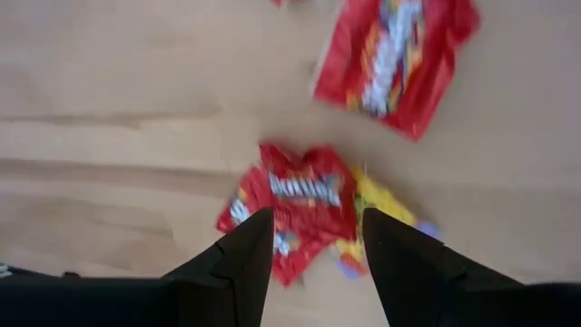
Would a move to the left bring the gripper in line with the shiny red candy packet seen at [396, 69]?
No.
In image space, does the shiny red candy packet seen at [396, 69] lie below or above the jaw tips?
The shiny red candy packet seen at [396, 69] appears above the jaw tips in the frame.
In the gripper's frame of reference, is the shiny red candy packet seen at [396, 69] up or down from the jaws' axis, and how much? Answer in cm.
It's 4.9 centimeters up.
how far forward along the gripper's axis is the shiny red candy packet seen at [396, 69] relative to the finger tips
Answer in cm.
Estimated 6.8 centimeters.
